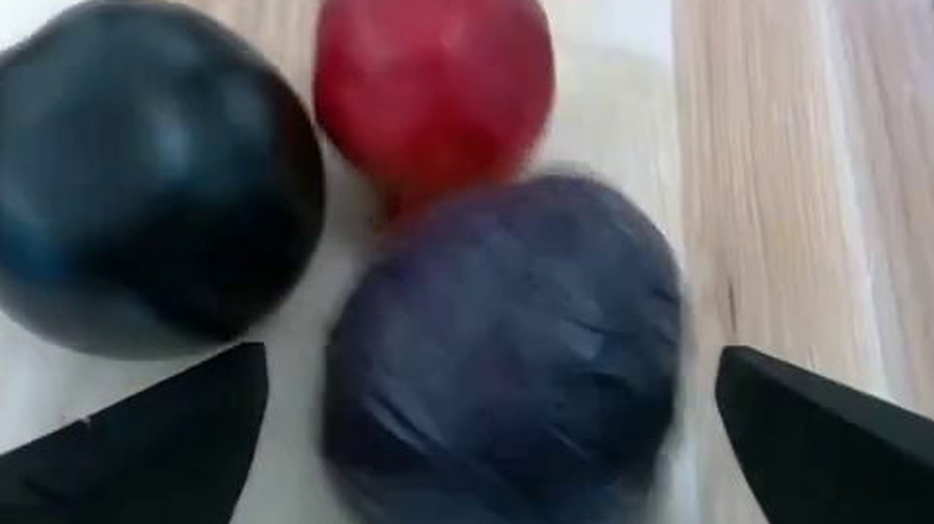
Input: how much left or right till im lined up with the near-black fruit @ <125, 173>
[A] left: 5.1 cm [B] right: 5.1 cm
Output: A
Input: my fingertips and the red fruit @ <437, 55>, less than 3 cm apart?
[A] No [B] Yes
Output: A
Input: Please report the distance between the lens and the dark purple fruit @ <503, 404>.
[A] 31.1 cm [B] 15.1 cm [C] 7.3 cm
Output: C
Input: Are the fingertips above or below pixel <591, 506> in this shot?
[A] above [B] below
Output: A
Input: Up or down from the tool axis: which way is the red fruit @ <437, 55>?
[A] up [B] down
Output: A
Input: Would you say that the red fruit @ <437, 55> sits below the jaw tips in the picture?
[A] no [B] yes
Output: A
